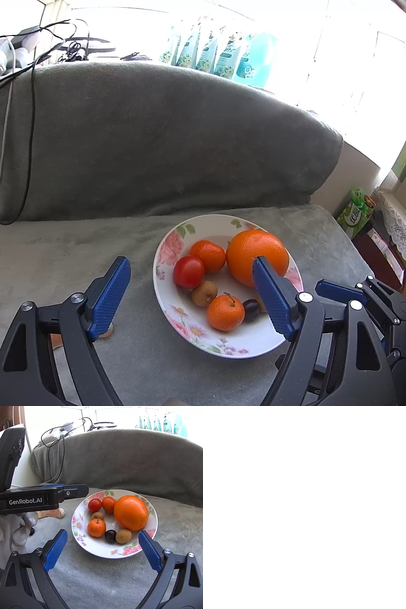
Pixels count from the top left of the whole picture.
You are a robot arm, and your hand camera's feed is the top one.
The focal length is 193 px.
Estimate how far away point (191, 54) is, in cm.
44.7
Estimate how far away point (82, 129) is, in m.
0.174
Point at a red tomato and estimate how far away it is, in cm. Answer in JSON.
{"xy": [189, 270], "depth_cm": 17.3}
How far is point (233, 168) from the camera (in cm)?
29.1
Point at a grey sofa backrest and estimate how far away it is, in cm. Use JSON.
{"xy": [148, 141], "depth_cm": 21.4}
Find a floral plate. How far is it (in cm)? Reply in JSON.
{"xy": [239, 347], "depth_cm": 13.7}
